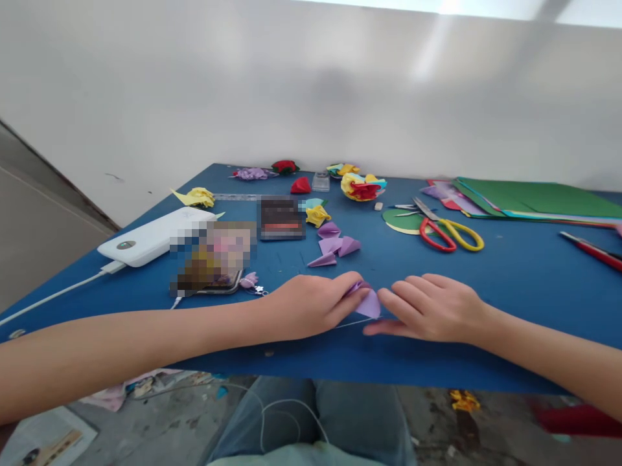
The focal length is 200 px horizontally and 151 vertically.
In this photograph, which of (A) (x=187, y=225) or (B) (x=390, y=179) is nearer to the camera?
(A) (x=187, y=225)

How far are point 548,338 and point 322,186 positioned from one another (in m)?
0.48

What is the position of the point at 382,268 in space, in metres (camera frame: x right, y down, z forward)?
(0.108, 0.071, 0.305)

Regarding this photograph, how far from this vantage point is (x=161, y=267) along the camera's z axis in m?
0.28

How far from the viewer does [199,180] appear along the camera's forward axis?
20.98 inches

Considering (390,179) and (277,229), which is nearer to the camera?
(277,229)

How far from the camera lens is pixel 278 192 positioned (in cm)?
50.0

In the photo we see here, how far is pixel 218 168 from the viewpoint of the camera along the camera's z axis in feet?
1.95

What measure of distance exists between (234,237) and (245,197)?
0.18 metres

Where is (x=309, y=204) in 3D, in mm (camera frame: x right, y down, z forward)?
(-3, -75, 399)

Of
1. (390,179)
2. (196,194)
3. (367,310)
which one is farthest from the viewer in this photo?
(390,179)

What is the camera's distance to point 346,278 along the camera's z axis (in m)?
0.20

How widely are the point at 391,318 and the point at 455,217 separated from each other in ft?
1.21

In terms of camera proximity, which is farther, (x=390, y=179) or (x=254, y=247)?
(x=390, y=179)

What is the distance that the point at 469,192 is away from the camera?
0.53 m

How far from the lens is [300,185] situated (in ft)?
1.54

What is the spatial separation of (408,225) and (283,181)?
0.35 m

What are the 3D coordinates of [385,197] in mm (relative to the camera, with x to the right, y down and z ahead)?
(178, -111, 482)

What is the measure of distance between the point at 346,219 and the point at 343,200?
3.51 inches

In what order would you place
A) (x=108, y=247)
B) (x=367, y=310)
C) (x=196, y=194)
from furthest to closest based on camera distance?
(x=196, y=194) > (x=108, y=247) > (x=367, y=310)

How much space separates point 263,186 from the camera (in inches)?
20.71

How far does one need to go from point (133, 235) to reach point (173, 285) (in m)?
0.12

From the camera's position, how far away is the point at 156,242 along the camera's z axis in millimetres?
293
